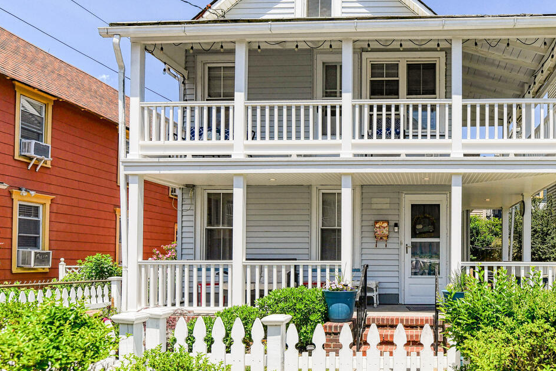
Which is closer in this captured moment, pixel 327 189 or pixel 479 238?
pixel 327 189

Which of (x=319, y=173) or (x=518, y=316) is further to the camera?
(x=319, y=173)

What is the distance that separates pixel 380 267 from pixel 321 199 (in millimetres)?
2057

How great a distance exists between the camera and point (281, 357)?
15.4 ft

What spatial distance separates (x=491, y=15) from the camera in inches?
386

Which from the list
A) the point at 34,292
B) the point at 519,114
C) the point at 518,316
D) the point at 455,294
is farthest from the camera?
the point at 519,114

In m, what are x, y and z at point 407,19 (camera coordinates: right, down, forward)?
(2.37, -3.04, 10.16)

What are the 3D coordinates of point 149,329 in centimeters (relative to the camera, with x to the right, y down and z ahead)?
(-102, 116, 481)

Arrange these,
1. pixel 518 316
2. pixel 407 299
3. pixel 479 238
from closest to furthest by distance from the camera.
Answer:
pixel 518 316 < pixel 407 299 < pixel 479 238

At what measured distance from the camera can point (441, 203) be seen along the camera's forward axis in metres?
12.8

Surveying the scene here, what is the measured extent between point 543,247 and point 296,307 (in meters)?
21.3

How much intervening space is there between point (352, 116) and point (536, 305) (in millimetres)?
7916

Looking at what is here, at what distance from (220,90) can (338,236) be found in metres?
4.44

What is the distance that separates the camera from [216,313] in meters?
9.58

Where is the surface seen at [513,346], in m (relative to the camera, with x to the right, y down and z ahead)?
(1.52, 1.04, 3.61)

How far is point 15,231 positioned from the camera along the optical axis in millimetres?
15762

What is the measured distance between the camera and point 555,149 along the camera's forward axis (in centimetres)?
1002

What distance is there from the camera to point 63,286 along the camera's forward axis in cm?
1168

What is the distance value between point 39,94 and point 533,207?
24709mm

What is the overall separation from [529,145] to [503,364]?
7.52m

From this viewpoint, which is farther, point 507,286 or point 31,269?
point 31,269

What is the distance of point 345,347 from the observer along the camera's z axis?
4648mm

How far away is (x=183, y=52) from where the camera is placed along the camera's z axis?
1330 cm
